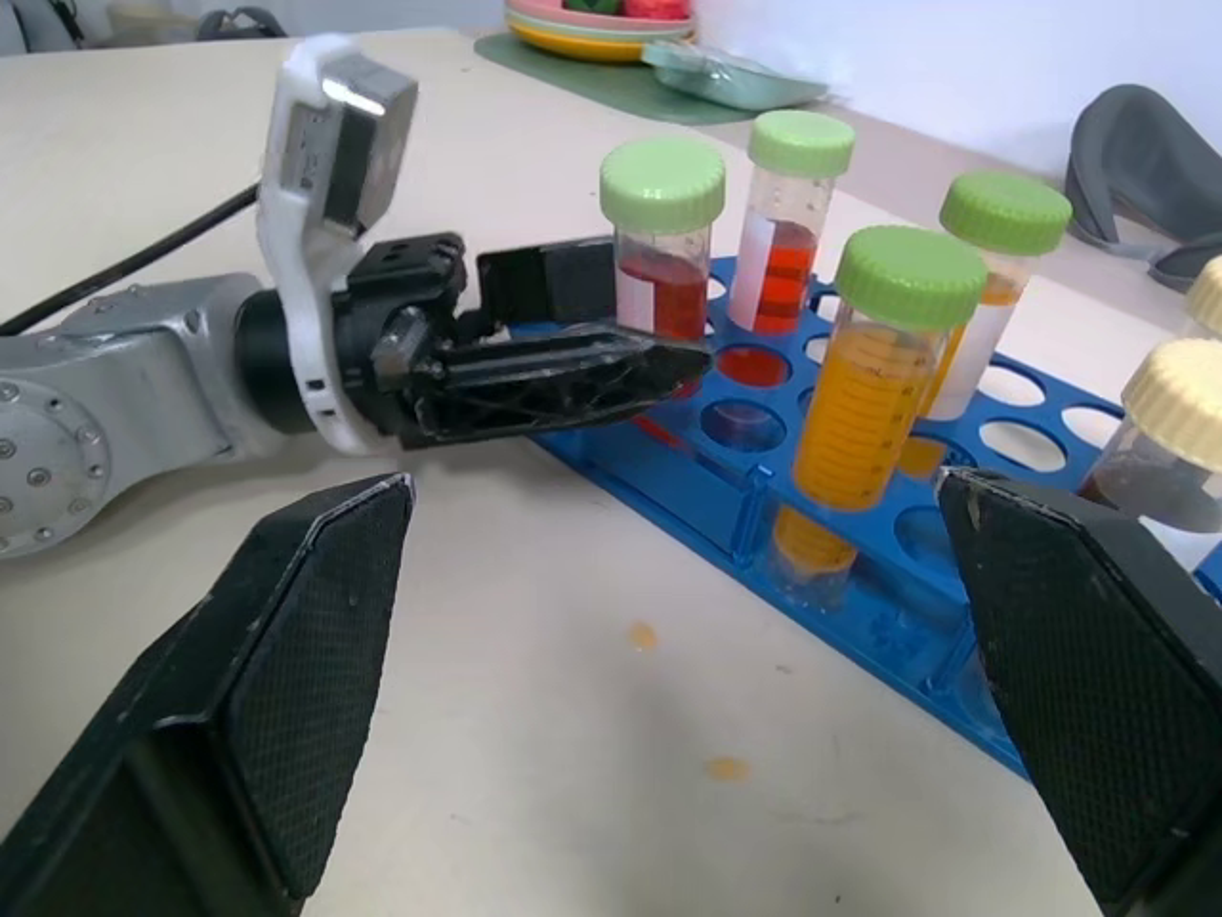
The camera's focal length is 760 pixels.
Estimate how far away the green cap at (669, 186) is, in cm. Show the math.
True size: about 3.5 cm
Edges: (600, 186), (724, 186)
Size in the image = 724 - 600 = 124 px
Distance from the camera = focal length * true size / size in the image = 760 * 3.5 / 124 = 21.5 cm
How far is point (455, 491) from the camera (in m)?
0.270
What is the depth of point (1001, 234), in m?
0.213
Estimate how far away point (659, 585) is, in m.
0.244
